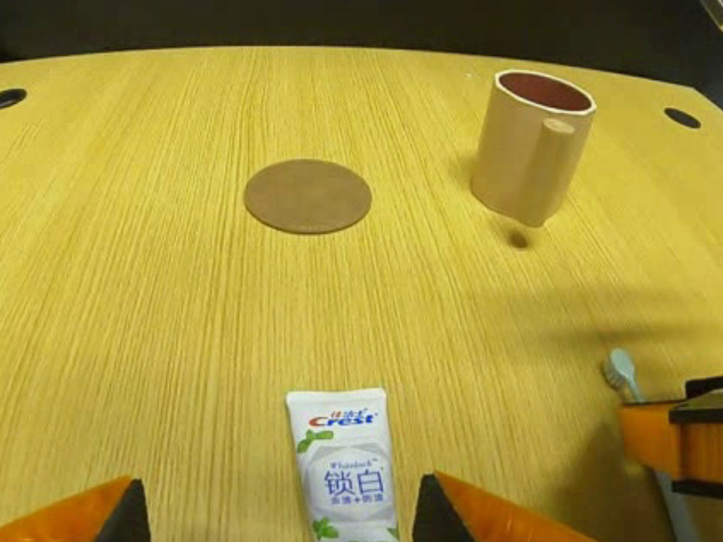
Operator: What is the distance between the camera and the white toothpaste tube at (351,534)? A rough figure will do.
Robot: roughly 0.17 m
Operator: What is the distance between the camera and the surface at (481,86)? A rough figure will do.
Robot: roughly 0.52 m
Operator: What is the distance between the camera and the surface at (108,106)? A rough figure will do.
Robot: roughly 0.42 m
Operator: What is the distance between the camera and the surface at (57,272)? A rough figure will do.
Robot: roughly 0.27 m
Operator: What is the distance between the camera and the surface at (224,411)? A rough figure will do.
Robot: roughly 0.23 m
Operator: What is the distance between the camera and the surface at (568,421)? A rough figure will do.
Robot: roughly 0.24 m
